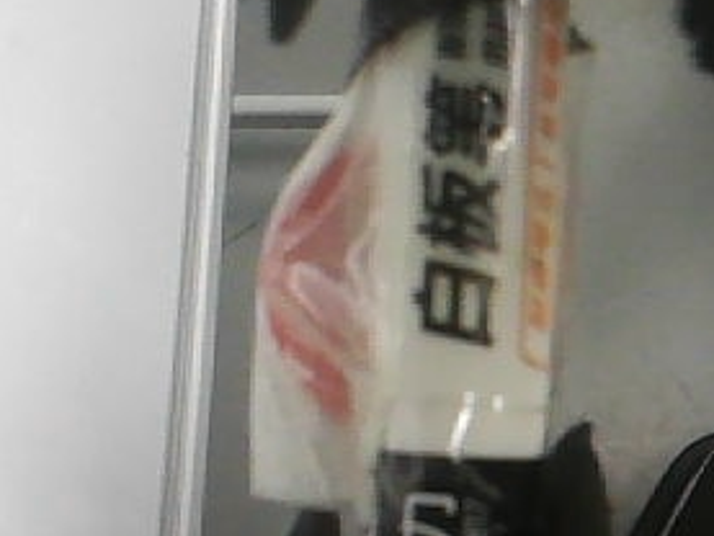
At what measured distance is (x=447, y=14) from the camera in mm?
105

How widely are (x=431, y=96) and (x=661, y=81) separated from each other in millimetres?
1223

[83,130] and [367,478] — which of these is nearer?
[367,478]

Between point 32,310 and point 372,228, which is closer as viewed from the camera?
point 372,228

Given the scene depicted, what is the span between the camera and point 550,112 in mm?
105

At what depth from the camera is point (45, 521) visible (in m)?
0.374

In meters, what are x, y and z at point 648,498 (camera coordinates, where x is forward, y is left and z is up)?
(1.096, -0.257, -0.204)

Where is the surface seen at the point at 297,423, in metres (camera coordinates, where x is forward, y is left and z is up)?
(0.116, 0.005, -0.014)

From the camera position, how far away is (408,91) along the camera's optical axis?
106 millimetres

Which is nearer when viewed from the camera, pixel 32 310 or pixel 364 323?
pixel 364 323

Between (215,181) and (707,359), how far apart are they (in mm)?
788

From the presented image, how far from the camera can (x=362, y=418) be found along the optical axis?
10.8 centimetres

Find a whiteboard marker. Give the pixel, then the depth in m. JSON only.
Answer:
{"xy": [447, 529], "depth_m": 0.101}

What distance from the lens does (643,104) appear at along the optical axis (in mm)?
1269

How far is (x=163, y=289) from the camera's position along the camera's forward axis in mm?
431

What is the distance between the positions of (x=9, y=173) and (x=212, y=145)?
94mm

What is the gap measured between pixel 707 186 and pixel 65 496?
3.135ft

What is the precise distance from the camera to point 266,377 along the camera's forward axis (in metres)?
0.120
